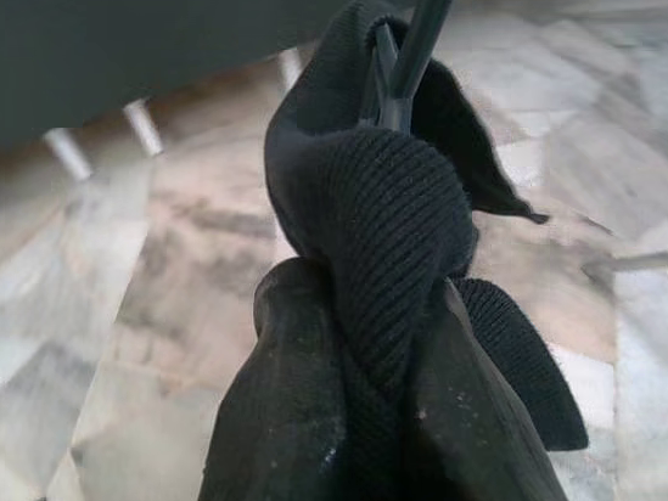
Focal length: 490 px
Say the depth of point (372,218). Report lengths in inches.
The depth is 2.5 inches.
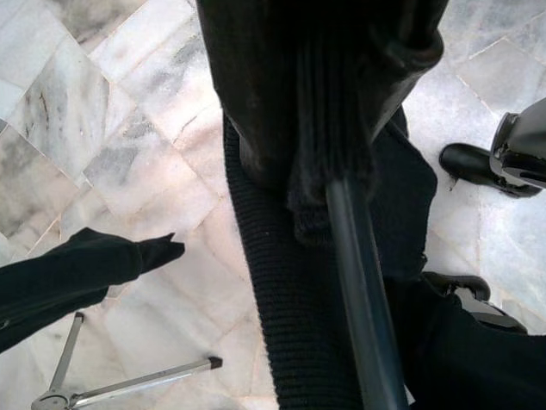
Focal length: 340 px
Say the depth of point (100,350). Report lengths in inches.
The depth is 39.1 inches.
